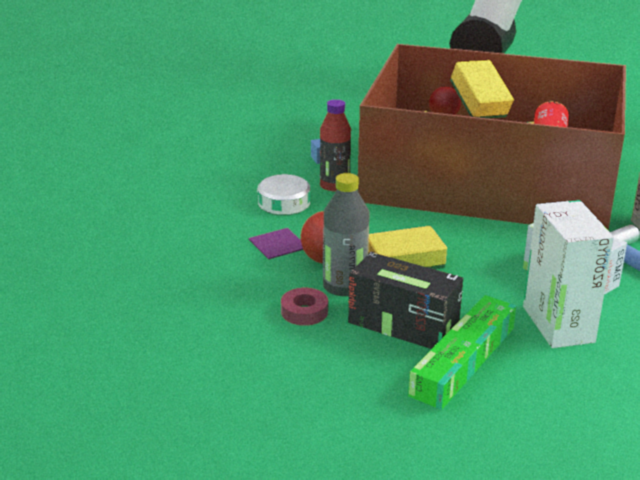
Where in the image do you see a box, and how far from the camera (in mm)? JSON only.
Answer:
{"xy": [567, 273], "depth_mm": 1260}

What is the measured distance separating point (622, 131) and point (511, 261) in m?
0.252

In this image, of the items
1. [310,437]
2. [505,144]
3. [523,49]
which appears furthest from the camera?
[523,49]

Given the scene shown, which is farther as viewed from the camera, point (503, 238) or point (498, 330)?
point (503, 238)

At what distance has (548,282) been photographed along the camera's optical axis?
4.280 feet

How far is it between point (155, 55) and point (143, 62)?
0.049 m

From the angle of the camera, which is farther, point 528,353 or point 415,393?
point 528,353

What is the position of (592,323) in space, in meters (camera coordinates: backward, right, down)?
(-1.309, 0.352, 0.108)

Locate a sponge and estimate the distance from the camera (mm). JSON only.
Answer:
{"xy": [411, 246], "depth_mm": 1469}

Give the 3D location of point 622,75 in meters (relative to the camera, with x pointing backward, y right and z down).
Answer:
(-1.727, 0.516, -0.281)

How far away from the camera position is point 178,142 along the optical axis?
1859 mm

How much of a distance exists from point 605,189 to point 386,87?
43.1 centimetres

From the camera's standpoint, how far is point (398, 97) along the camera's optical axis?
1873 millimetres

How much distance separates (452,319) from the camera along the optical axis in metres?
1.317

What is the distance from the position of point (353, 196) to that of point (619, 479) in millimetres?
497

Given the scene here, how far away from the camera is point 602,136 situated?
1.499 meters

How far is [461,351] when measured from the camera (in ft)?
4.083

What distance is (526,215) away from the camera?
1.594m

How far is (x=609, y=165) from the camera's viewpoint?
59.77 inches
